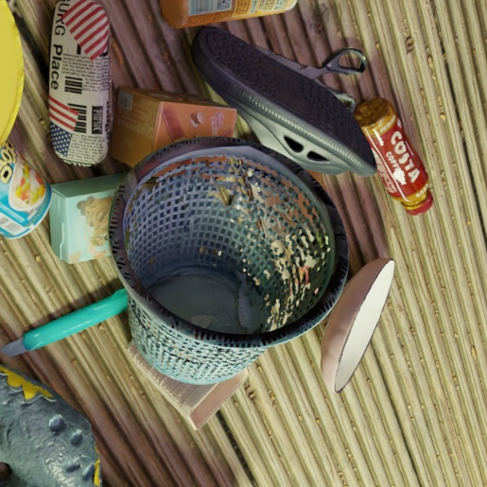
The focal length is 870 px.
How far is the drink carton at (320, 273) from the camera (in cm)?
111.6
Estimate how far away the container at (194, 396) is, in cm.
99.6
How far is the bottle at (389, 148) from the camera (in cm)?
112.3
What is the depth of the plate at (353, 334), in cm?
114.4
